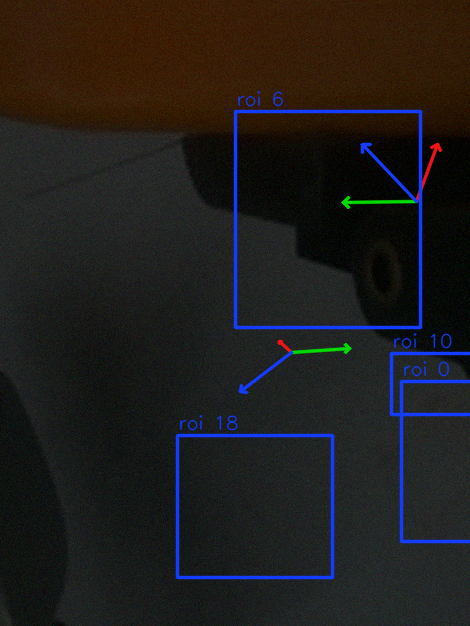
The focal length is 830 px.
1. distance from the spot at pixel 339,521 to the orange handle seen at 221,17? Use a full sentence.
In the real scene, the spot at pixel 339,521 and the orange handle seen at 221,17 are separated by 25.2 cm, point to point.
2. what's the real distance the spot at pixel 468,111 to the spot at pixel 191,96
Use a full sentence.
Measured in 3D, the distance from the spot at pixel 468,111 to the spot at pixel 191,96 is 2.9 cm.
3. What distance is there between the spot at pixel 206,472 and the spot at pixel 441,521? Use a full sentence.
The segment joining the spot at pixel 206,472 and the spot at pixel 441,521 has a length of 10.8 cm.
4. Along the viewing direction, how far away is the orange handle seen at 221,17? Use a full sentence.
The depth of the orange handle seen at 221,17 is 8.1 cm.
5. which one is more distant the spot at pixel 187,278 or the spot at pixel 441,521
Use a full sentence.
Looking at the spot at pixel 187,278 and the spot at pixel 441,521, the one further back is the spot at pixel 187,278.
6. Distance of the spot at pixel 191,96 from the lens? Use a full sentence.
The camera sees the spot at pixel 191,96 at a depth of 8.5 cm.
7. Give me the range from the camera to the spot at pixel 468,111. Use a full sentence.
The spot at pixel 468,111 appears at a camera distance of 7.2 cm.
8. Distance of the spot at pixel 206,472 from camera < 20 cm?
no
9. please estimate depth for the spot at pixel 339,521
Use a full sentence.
In this image, the depth of the spot at pixel 339,521 is roughly 31.0 cm.
